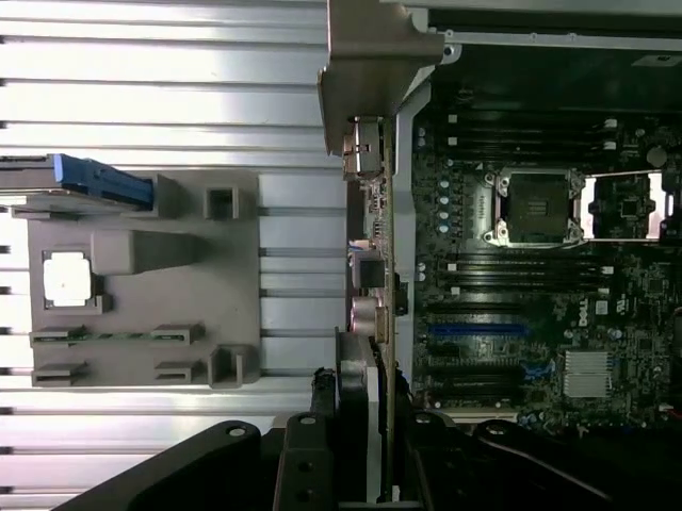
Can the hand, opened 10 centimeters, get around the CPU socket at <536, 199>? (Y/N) Y
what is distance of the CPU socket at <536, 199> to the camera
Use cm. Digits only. 39.2
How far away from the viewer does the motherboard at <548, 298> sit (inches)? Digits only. 15.7
